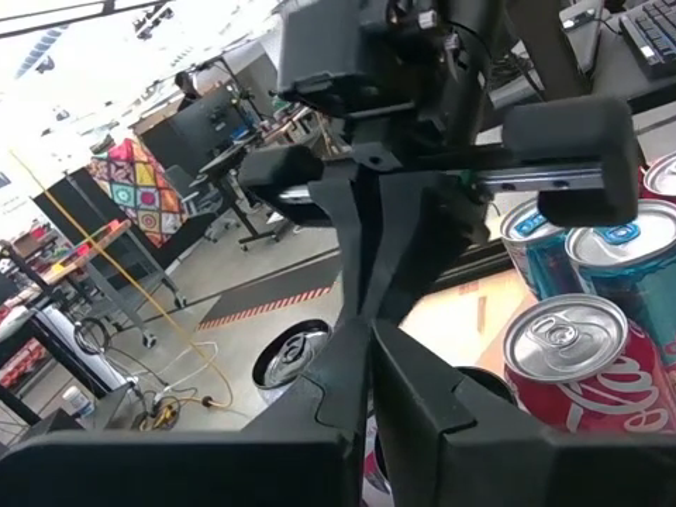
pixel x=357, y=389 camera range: 0.069 m
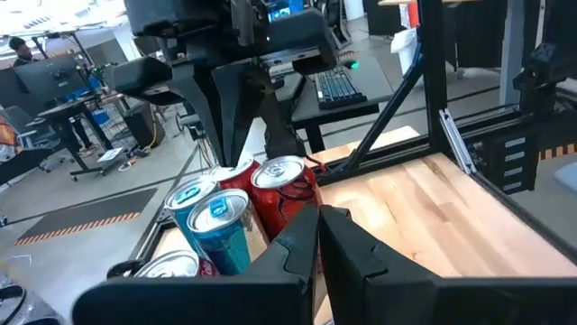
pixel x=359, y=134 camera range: 2.503 m
